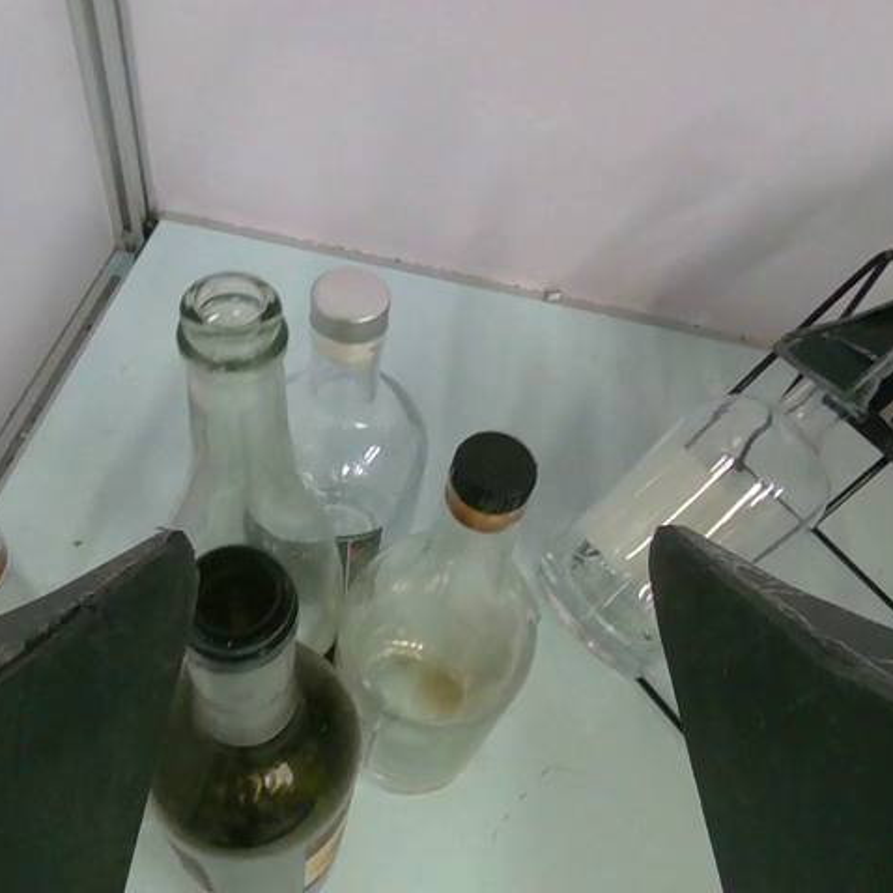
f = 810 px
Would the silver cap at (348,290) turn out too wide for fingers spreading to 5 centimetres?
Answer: No.
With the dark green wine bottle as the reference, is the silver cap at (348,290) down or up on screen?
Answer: Up.
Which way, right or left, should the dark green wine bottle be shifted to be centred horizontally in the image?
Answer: Right.
